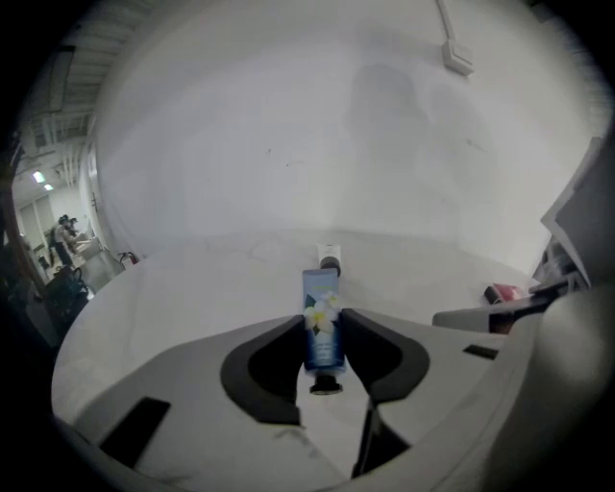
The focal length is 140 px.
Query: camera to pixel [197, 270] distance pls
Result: Estimated at 22.0 centimetres.
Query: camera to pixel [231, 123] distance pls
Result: Estimated at 30.6 centimetres.
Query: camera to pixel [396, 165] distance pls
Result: Estimated at 31.3 centimetres.
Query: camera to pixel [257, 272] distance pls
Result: Estimated at 23.3 centimetres.
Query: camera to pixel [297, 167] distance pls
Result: Estimated at 34.8 centimetres.
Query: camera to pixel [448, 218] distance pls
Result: Estimated at 33.7 centimetres.
